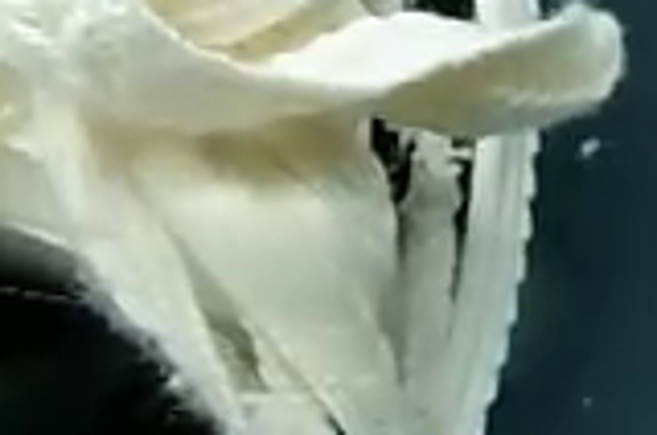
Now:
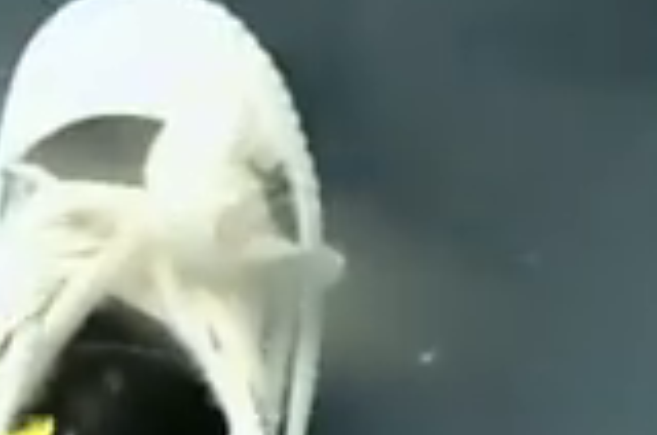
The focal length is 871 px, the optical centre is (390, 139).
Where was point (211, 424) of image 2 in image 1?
moved
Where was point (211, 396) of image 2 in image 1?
moved
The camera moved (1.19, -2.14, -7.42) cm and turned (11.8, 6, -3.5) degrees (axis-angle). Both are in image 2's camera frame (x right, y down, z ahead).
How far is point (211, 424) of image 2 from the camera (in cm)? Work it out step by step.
In image 1: it moved, so can't triangulate
Depth ~ 19.9 cm
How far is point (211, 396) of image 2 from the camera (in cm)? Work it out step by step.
In image 1: it moved, so can't triangulate
Depth ~ 19.8 cm
